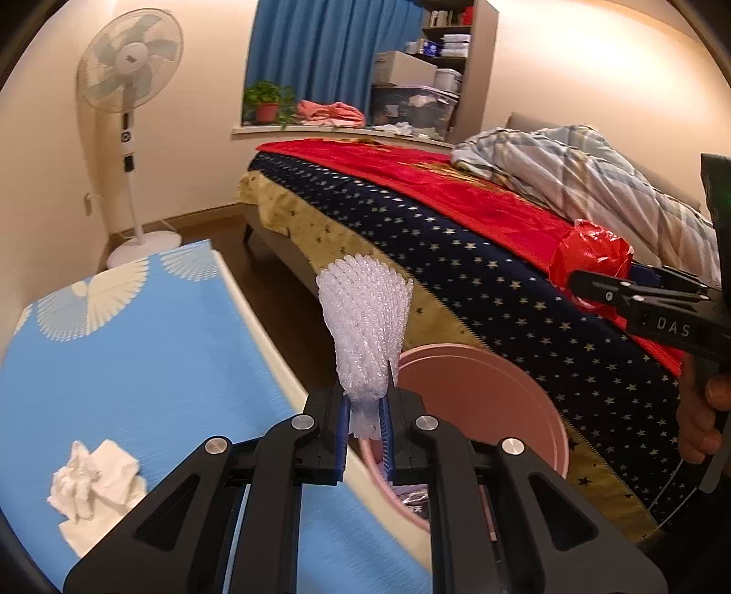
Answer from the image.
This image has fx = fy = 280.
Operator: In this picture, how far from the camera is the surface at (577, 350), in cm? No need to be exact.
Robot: Approximately 26 centimetres
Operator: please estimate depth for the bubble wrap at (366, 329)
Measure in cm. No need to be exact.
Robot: Approximately 13 centimetres
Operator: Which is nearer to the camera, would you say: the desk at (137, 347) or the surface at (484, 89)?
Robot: The desk at (137, 347)
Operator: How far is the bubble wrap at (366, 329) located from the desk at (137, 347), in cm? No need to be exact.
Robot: Approximately 31 centimetres
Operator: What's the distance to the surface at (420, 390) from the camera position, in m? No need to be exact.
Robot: Approximately 0.36 metres
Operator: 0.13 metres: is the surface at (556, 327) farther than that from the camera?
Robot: Yes
